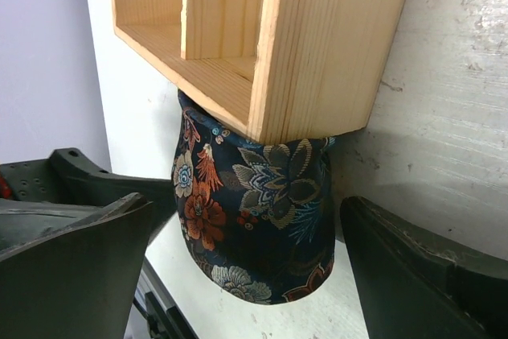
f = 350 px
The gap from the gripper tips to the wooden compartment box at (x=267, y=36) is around 75 mm.
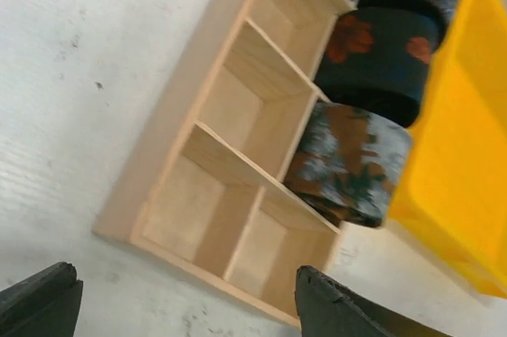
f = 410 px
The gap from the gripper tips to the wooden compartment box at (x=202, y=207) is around 150 mm.
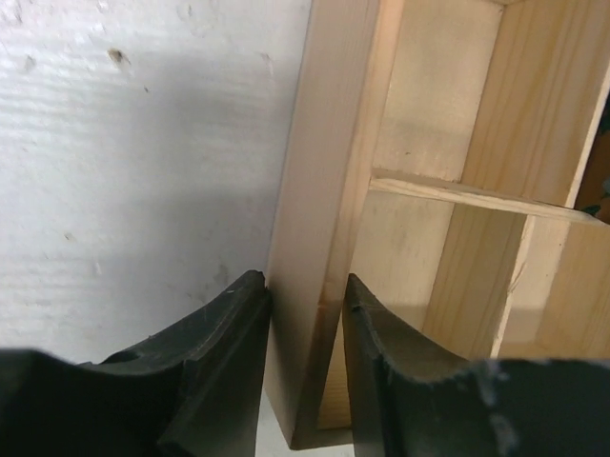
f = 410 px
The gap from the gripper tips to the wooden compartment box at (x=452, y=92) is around 96 mm.
